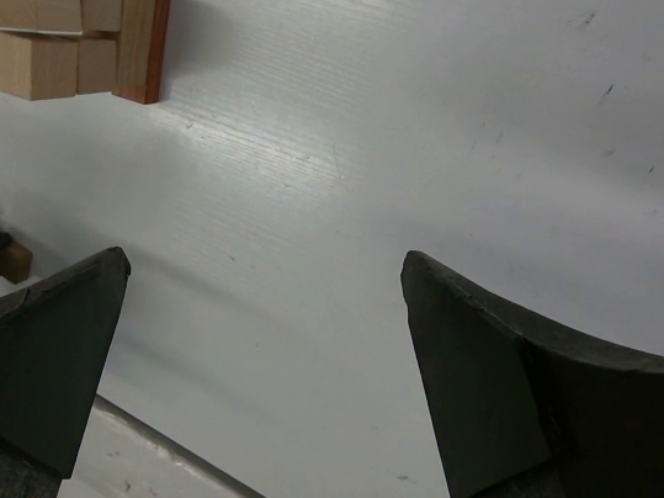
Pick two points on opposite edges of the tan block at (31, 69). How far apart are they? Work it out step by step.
Physical size ≈ 3.1 cm
Opposite edges: (29, 99), (35, 35)
Size in pixels = √((35 − 29)² + (99 − 35)²) = 64 px
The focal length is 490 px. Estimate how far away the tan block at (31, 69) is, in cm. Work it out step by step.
Distance from the camera = focal length × physical size / size in pixels = 490 × 3.1 / 64 = 23.7 cm
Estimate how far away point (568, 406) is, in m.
0.063
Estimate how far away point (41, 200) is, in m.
0.409
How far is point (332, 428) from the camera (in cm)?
35.3
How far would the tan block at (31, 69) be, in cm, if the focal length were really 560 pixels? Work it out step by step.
Distance from the camera = focal length × physical size / size in pixels = 560 × 3.1 / 64 = 27.1 cm
